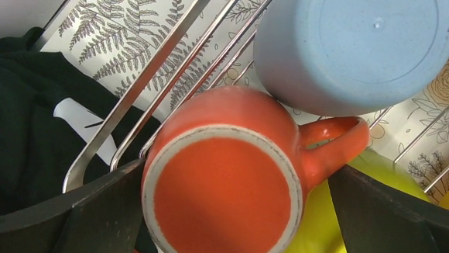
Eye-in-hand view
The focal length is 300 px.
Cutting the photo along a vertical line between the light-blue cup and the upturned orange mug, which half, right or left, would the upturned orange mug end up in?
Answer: Left.
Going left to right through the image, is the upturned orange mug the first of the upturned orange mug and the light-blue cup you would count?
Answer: Yes.
